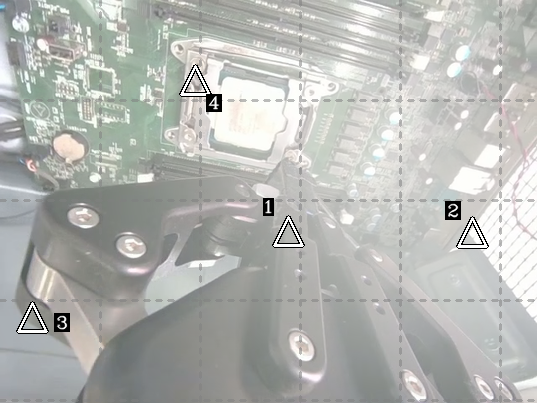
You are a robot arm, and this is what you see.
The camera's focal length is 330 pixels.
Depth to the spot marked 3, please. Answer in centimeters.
7.6

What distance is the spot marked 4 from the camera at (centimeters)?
20.1

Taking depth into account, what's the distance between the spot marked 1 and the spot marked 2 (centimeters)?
18.6

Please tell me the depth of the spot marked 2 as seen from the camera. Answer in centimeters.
22.5

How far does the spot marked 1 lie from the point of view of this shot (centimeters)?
9.7

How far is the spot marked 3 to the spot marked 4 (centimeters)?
16.0

